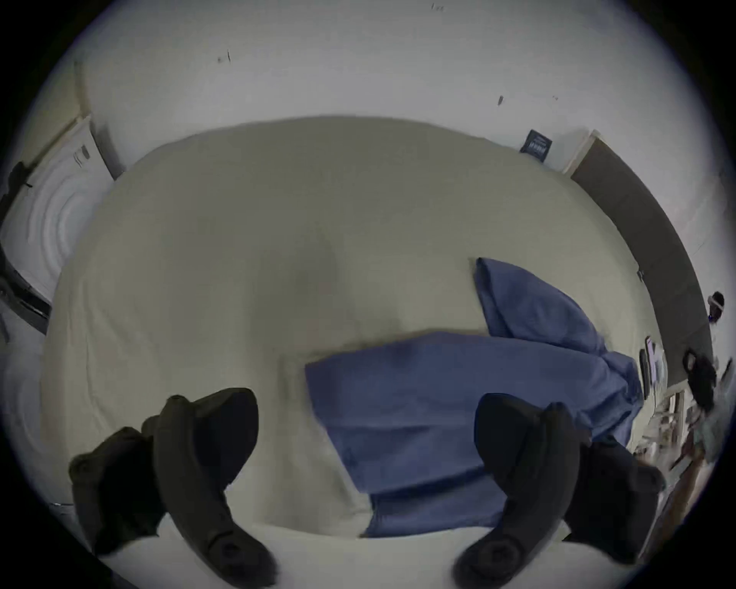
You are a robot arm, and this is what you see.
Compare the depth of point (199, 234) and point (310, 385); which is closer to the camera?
Point (310, 385).

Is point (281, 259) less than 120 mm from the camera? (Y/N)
N.

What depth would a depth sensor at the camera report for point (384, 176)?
About 358 mm.

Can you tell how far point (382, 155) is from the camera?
About 406 mm.

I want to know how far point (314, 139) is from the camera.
About 429 mm.

